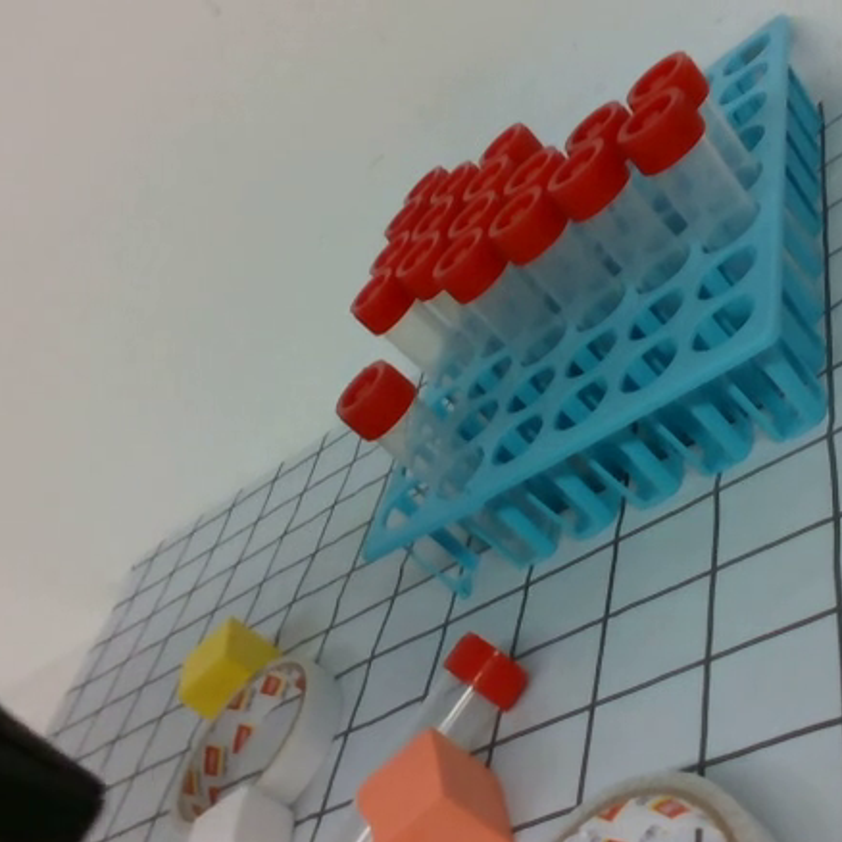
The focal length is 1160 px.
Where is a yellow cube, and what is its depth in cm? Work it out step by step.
Pixel: (227, 664)
Opposite edges: (182, 703), (256, 633)
Apparent size = sqrt((256 - 182)^2 + (703 - 633)^2) = 102 px
True size: about 4.7 cm
Depth = focal length * true size / apparent size = 1160 * 4.7 / 102 = 53.5 cm
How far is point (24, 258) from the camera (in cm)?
72.6
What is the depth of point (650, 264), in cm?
46.3
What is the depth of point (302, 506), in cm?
72.3
